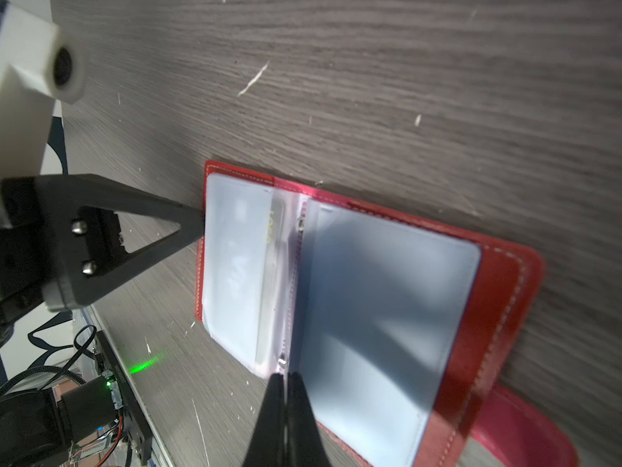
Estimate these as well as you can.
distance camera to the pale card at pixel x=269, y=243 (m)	0.12
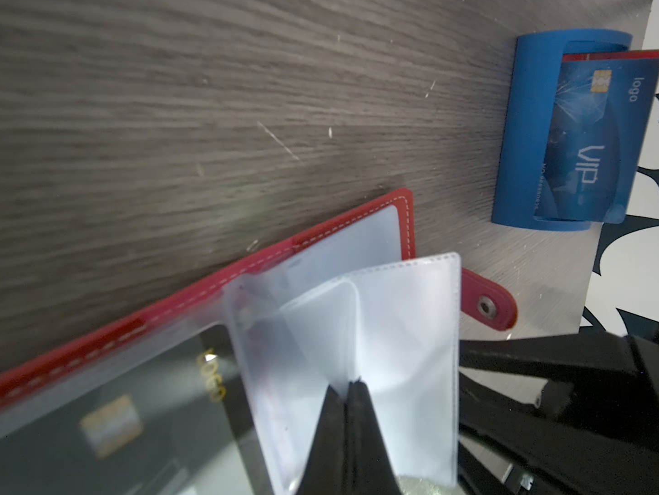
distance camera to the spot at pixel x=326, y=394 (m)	0.09
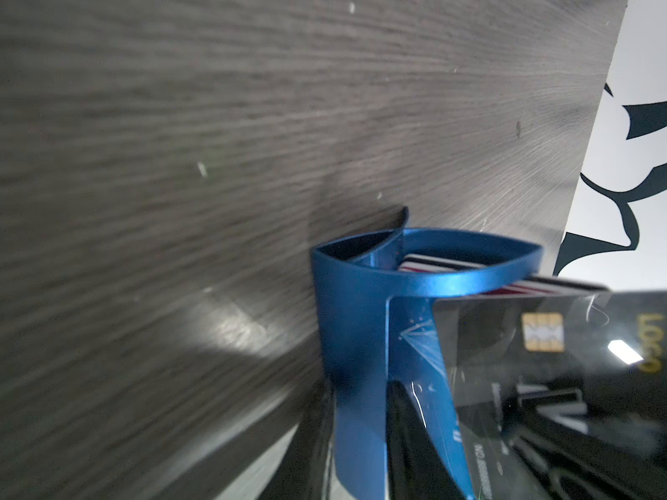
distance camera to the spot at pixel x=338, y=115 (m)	0.07
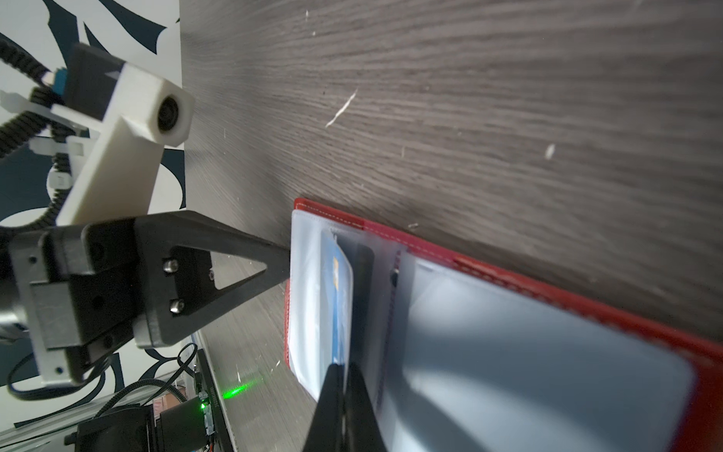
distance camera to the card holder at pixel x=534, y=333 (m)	0.06
